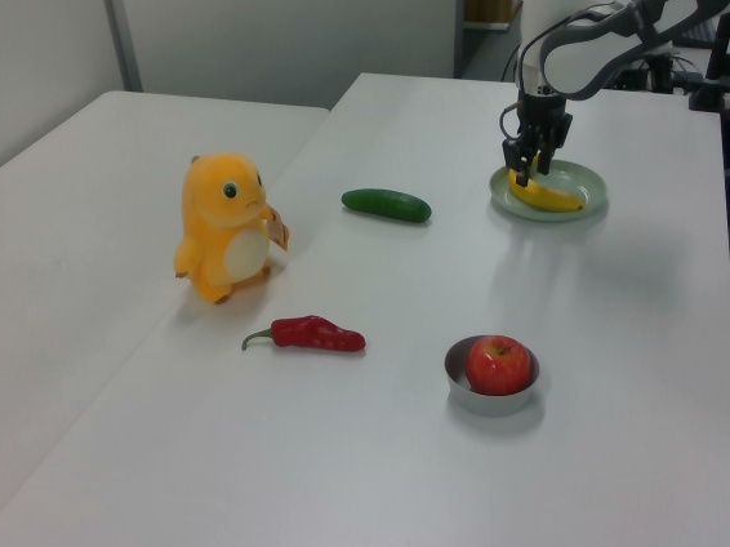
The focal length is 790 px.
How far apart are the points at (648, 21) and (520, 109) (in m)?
0.303
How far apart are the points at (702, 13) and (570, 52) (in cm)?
16.2
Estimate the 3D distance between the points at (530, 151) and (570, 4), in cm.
25.5
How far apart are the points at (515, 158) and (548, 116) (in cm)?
8.4
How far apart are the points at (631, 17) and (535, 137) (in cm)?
31.7
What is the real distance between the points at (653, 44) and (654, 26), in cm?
2.3
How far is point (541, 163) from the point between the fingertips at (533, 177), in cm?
2.8
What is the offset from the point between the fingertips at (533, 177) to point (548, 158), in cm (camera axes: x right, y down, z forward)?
2.1, -3.0, -2.0
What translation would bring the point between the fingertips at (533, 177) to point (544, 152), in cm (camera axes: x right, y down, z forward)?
1.5, -3.9, -1.7
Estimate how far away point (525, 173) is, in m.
1.324
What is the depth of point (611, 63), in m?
1.018
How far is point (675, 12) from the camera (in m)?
0.943
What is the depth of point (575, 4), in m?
1.104
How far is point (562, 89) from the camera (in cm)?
107.1
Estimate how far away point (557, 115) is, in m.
1.238
